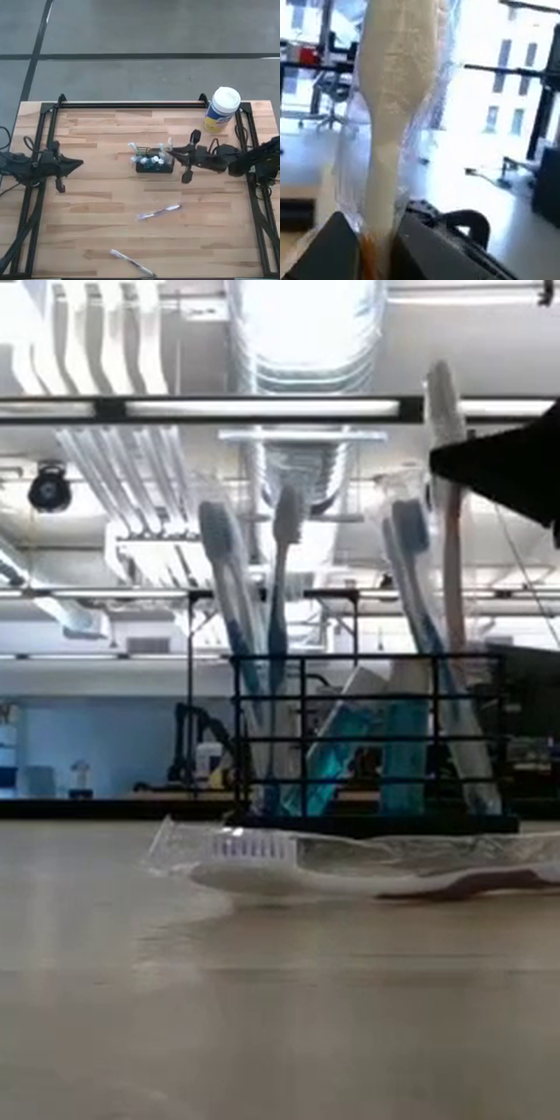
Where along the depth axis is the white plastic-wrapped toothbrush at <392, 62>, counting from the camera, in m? 0.10 m
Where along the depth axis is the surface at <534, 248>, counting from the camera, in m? 2.99 m
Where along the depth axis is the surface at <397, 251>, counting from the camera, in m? 0.09 m
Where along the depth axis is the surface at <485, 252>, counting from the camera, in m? 0.67 m
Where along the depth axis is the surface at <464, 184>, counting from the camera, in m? 3.86 m
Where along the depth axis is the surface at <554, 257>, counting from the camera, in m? 2.94 m
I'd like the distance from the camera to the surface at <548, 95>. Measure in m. 4.49 m
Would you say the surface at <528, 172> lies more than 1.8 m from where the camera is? Yes
